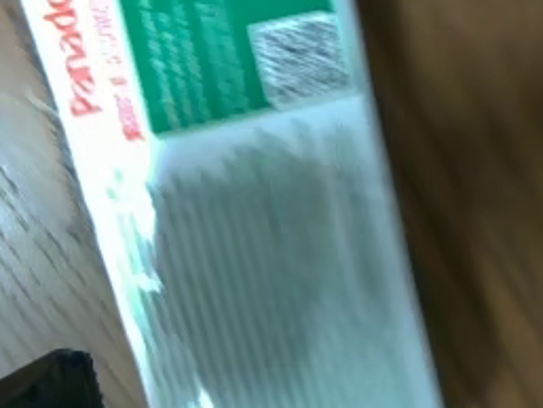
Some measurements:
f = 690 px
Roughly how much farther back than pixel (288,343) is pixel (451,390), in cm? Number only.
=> 3
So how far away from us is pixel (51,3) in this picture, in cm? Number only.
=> 11
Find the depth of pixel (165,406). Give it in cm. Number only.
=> 12
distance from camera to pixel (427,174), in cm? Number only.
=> 15
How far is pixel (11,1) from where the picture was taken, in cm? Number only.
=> 14
